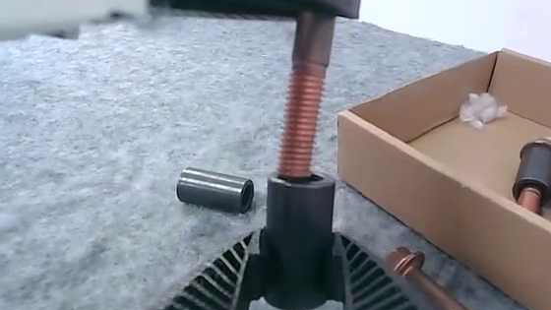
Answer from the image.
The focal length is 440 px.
* **true length of the spare sleeve @ (216,189) (centimetres):** 3.6
* **the spare sleeve @ (216,189) width across (centimetres):** 1.6
* **estimated 3D distance, the black sleeve @ (300,221) to the spare sleeve @ (216,189) (centimetres):** 10.1
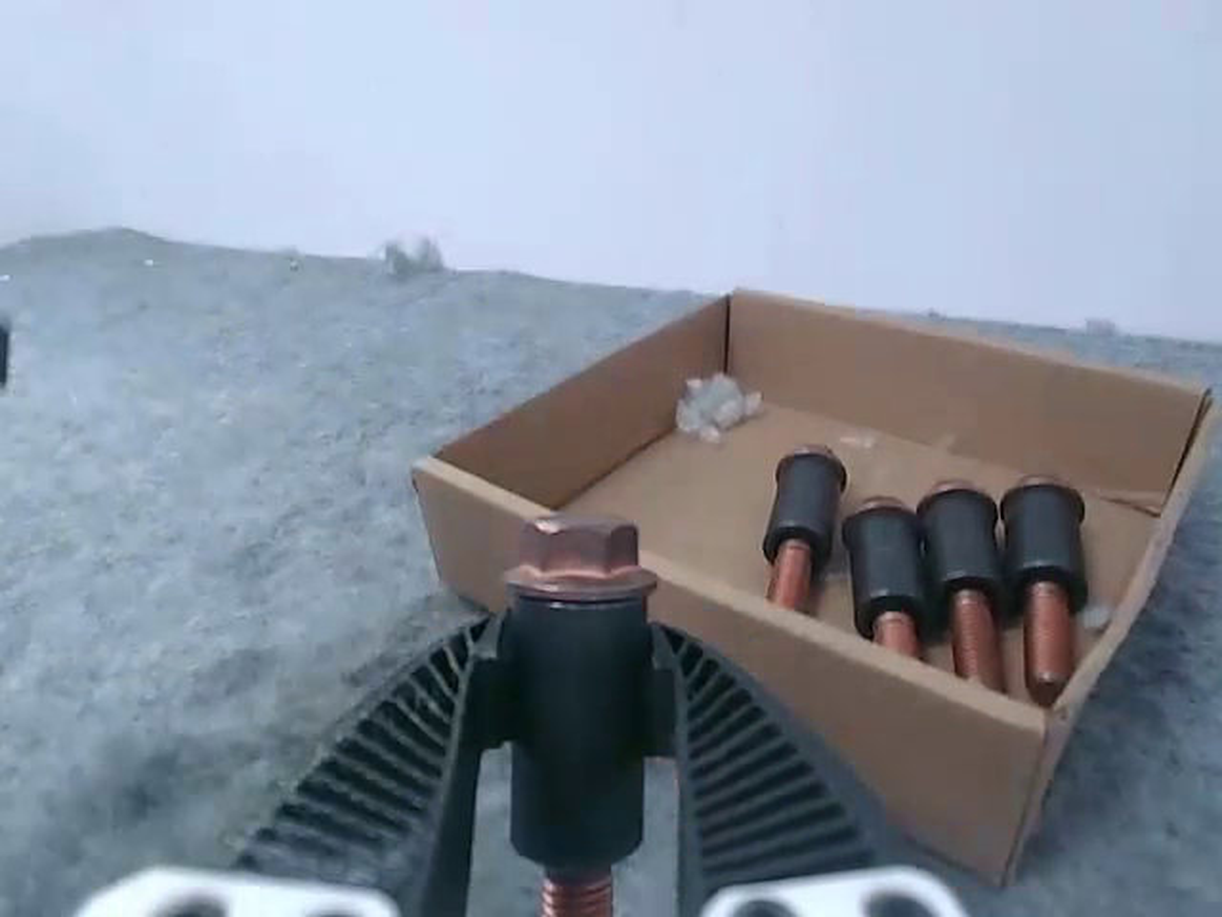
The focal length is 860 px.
* **the small whitish scrap width across (centimetres):** 2.1
* **estimated 3D distance, the small whitish scrap @ (716,402) to the cardboard box @ (575,430) (centimetres):** 5.8
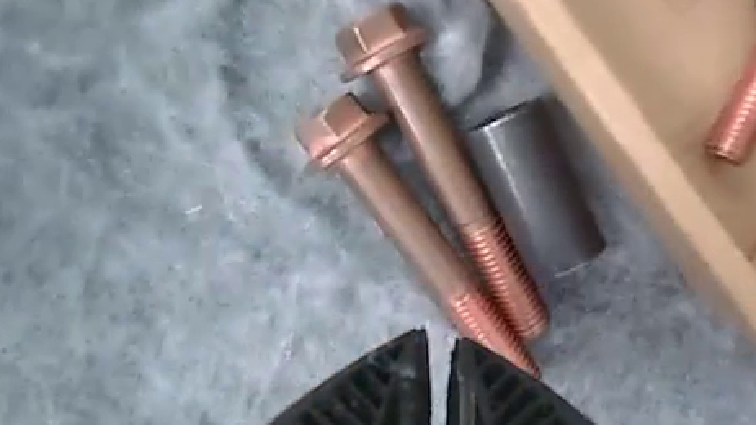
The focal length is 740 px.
* **the sleeve width across (centimetres):** 1.8
* **estimated 3D distance, the box @ (618,105) to the sleeve @ (536,196) (centimetres):** 3.6
